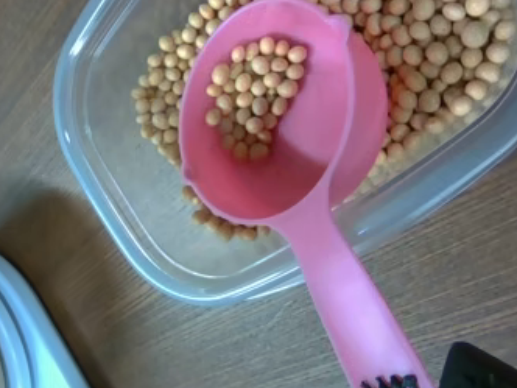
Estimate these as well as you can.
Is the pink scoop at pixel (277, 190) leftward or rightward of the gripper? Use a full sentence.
The side of the gripper that the pink scoop at pixel (277, 190) is on is the right.
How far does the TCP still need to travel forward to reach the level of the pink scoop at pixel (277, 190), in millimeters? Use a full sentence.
Along the gripper's pointing direction, the pink scoop at pixel (277, 190) lies ahead of the fingertips by 94 millimeters.
